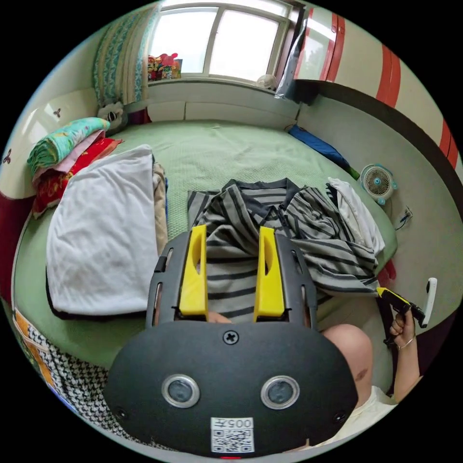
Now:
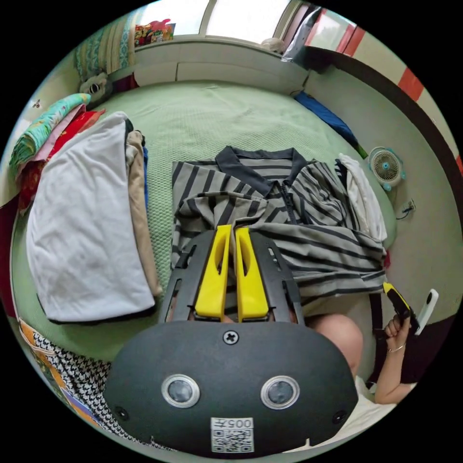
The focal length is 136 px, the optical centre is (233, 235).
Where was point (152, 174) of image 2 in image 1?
[170, 200]
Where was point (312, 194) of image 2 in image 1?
[305, 215]
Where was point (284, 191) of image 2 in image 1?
[280, 213]
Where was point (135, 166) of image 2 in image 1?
[159, 191]
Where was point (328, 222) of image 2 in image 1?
[321, 237]
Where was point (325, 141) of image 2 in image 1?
[317, 168]
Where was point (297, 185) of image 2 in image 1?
[291, 208]
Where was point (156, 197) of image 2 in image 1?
[174, 218]
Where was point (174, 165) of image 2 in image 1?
[189, 194]
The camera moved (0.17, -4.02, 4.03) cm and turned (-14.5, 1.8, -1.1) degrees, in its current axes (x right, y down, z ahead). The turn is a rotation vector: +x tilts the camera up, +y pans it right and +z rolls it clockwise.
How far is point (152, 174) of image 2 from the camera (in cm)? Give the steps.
Match in image 1: (170, 200)
Lens distortion: too large to triangulate
Estimated depth ≈ 22.8 cm
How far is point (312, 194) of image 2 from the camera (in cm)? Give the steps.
Match in image 1: (305, 215)
Lens distortion: too large to triangulate
Estimated depth ≈ 28.7 cm
